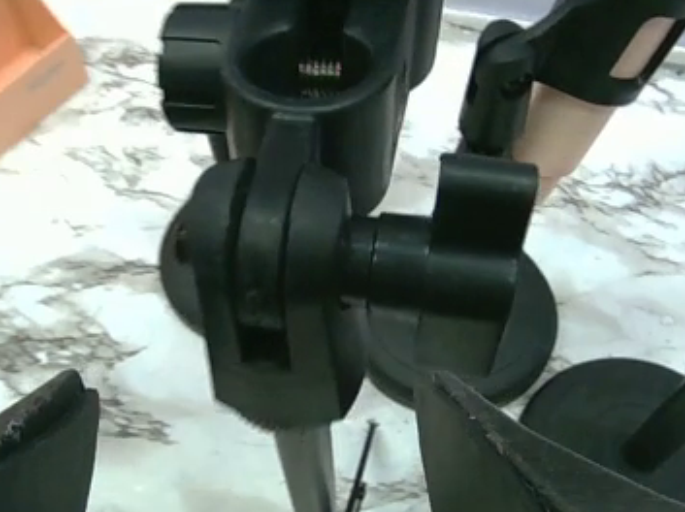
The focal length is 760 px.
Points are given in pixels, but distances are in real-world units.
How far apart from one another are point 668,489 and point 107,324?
297 mm

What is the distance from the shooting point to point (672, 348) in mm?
411

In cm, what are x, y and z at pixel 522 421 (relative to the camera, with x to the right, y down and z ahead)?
(8.8, 8.2, 37.7)

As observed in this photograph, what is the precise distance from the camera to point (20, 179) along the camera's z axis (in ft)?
1.578

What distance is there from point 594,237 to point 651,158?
0.238 ft

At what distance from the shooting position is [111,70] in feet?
1.750

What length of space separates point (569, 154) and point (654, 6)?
6.8 centimetres

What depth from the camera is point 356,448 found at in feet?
1.253

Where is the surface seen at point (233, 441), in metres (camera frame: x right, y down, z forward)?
(-0.056, 0.095, 0.384)

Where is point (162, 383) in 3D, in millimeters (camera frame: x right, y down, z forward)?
(-97, 69, 402)

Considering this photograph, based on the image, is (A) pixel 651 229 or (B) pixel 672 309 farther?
(A) pixel 651 229

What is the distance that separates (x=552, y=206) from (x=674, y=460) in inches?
6.48

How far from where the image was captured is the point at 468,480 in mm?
109

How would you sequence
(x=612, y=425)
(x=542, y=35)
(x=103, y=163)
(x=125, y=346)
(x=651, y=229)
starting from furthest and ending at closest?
1. (x=103, y=163)
2. (x=651, y=229)
3. (x=125, y=346)
4. (x=612, y=425)
5. (x=542, y=35)

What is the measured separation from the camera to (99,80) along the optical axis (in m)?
0.528

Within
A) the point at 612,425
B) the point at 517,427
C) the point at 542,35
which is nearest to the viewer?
the point at 517,427

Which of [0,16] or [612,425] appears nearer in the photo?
[612,425]

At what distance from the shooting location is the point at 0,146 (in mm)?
487

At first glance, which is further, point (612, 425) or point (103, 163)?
point (103, 163)

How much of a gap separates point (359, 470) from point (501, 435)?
27.9 cm

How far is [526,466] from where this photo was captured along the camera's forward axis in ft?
0.309

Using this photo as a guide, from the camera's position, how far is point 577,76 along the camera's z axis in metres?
0.269

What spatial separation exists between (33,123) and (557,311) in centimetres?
35.5
